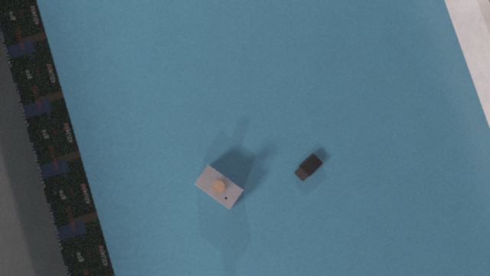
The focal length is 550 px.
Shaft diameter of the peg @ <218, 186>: 0.8 inches
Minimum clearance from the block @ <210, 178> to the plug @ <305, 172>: 3.9 inches
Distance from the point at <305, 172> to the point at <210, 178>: 6.9 inches
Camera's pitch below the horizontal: 84°
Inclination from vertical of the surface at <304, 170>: 84°
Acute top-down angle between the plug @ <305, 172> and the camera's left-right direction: 44°
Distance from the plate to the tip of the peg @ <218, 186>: 1.4 inches
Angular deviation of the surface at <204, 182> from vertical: 90°
